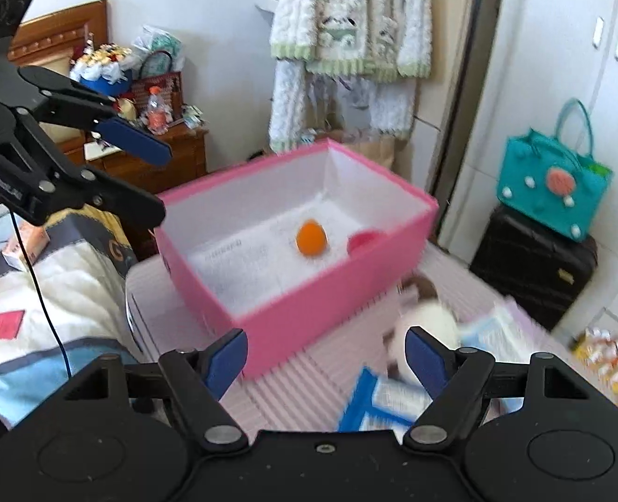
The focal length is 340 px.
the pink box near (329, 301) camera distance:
35 centimetres
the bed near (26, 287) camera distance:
66 centimetres
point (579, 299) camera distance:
94 centimetres
